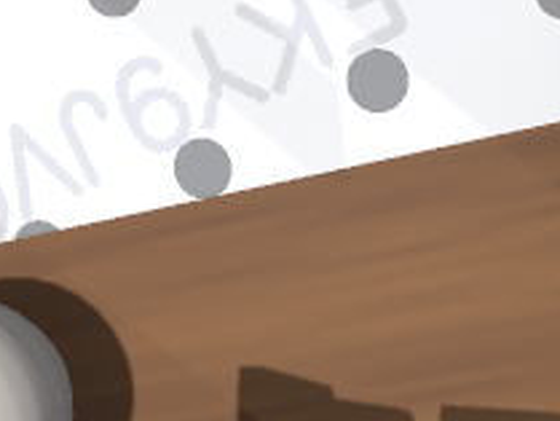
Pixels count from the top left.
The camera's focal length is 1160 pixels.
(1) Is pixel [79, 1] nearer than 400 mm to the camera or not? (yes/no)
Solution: Yes
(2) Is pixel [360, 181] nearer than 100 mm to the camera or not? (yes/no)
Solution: No
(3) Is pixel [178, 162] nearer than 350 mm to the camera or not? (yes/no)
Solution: Yes
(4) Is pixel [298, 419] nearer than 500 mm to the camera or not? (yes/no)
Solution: Yes
